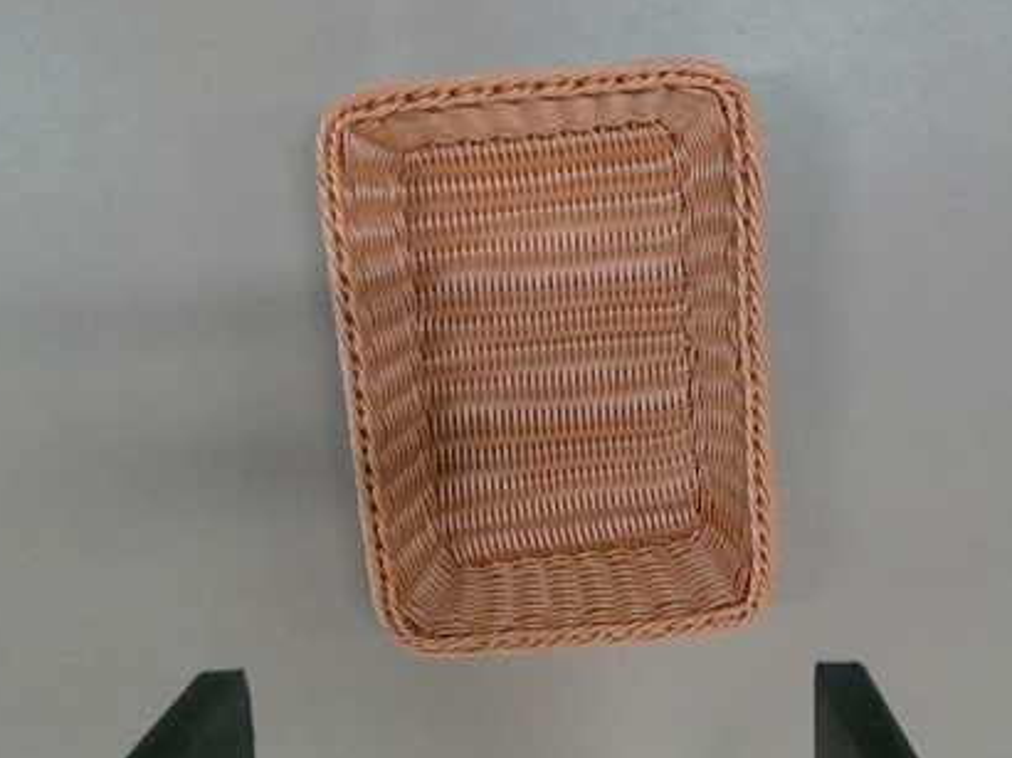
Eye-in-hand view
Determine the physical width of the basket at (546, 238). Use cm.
Approx. 24.2 cm

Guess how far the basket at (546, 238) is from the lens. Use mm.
Approx. 590 mm

